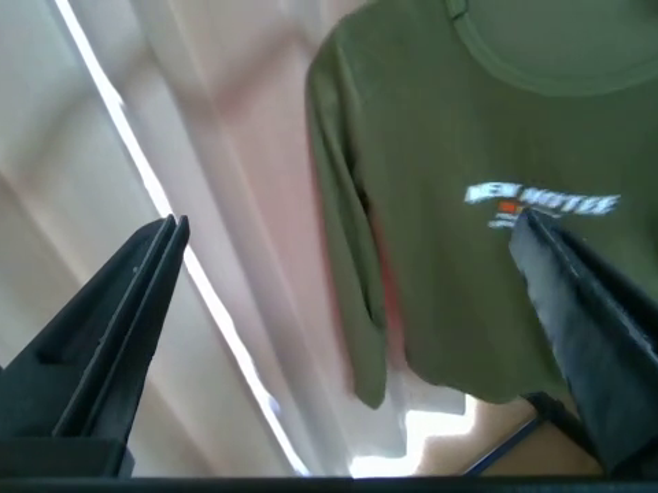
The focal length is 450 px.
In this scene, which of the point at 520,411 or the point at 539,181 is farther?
the point at 520,411

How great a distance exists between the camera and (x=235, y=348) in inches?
23.03

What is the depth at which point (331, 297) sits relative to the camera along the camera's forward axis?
2.159 ft

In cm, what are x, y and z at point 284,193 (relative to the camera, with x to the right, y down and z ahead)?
(-5.7, -6.7, 56.2)

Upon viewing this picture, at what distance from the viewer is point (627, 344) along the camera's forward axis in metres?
0.10

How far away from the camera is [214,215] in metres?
0.46

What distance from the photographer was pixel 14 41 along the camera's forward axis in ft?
1.10

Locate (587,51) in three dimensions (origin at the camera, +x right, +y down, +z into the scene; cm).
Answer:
(20.0, -15.2, 34.9)

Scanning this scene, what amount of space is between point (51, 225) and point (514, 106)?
1.506ft

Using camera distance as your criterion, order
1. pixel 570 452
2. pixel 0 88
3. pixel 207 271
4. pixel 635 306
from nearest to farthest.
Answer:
pixel 635 306 → pixel 0 88 → pixel 207 271 → pixel 570 452

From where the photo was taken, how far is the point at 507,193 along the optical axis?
0.45 metres

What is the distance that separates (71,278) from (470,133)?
17.60 inches

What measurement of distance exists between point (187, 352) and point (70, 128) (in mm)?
317

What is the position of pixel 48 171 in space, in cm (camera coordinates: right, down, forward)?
(-26.3, -7.0, 40.7)

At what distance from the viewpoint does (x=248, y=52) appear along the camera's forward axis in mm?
458

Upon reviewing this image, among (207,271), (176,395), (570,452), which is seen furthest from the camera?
(570,452)

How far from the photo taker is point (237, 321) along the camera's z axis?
55.5cm

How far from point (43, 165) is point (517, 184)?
44.7cm

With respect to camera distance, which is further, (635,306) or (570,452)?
(570,452)

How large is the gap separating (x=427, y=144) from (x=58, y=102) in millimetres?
331

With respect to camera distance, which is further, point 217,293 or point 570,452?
point 570,452

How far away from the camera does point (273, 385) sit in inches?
25.71

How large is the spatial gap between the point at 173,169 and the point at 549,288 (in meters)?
0.36
